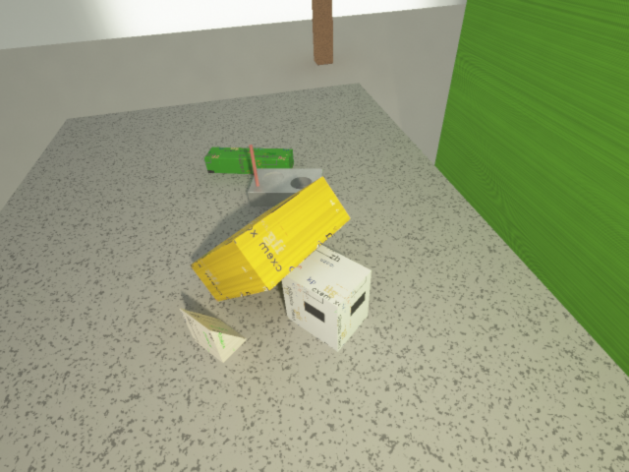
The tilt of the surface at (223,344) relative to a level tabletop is 90 degrees.
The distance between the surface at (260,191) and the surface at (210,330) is 240 mm.
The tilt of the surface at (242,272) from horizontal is 90 degrees.
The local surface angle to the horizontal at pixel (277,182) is 7 degrees.
